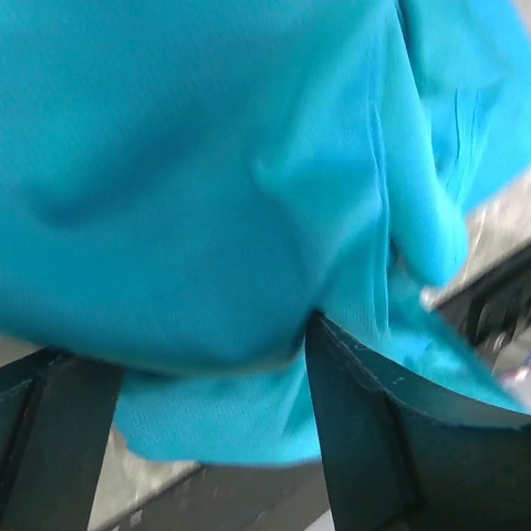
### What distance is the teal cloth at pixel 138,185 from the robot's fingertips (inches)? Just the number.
2.1

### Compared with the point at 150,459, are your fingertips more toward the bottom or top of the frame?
top

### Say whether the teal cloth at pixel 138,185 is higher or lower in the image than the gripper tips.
higher

